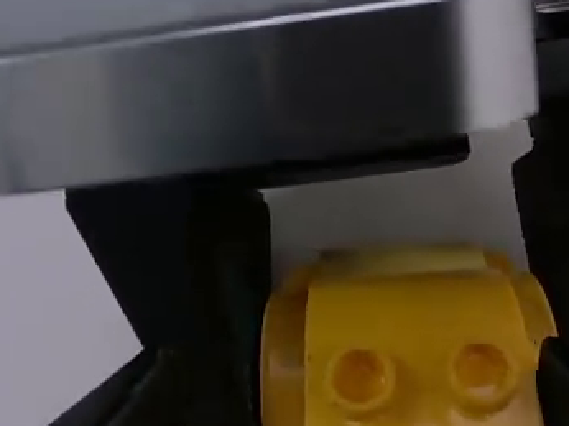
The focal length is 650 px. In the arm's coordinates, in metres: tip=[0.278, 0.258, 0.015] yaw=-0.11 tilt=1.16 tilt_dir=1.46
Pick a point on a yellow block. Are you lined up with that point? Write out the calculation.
Yellow block: at (402, 412)
Going straight down, the gripper lands at: (358, 377)
Gap right in the image ≈ 0.007 m
Gap up in the image ≈ -0.005 m
Image right, in the arm's axes = (cos(yaw), sin(yaw)) = (cos(-0.11), sin(-0.11)) = (0.994, -0.110)
Image up, in the arm's axes = (-sin(yaw), cos(yaw)) = (0.110, 0.994)
Move = gap right * image right + gap up * image up = 0.007 * (0.994, -0.110) + (-0.005) * (0.110, 0.994) = (0.006, -0.006) m
Goal = tip + move = (0.278, 0.258) + (0.006, -0.006) = (0.284, 0.252) m
Length of the move = sqrt(0.006^2 + (-0.006)^2) = 0.008 m
Lined up (within 0.02 m)? 0.008 < 0.02, so yes
